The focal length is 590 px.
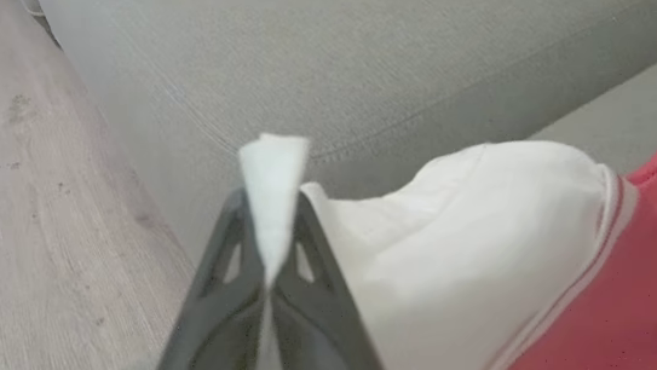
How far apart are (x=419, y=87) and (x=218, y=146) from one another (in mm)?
167

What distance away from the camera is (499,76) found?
49.2 centimetres

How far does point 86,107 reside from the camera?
1.21 meters

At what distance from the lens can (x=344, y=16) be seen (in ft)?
1.77

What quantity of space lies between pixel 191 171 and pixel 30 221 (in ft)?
1.85

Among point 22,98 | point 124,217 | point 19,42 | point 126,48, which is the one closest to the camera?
point 126,48

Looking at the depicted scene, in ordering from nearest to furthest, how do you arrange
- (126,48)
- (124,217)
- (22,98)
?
(126,48)
(124,217)
(22,98)

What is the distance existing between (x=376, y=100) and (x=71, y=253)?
0.61 meters

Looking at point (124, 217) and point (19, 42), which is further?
point (19, 42)

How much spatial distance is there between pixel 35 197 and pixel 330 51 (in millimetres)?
717

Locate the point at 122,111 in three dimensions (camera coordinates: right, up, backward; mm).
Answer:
(-241, 86, -669)

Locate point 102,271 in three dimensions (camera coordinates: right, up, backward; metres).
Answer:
(-0.329, -0.126, -0.836)

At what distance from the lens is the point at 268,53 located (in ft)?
1.69

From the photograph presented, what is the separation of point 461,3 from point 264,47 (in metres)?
0.18

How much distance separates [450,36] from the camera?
50.7 cm

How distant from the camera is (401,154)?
0.45 metres

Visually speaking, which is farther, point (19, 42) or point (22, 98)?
point (19, 42)

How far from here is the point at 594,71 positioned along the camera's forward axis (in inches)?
20.85

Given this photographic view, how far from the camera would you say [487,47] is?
0.50 m

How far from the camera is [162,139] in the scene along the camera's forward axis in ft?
1.83

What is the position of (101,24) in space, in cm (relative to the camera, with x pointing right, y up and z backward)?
(-29.0, 20.5, -72.0)

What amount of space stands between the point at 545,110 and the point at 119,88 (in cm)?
44.6
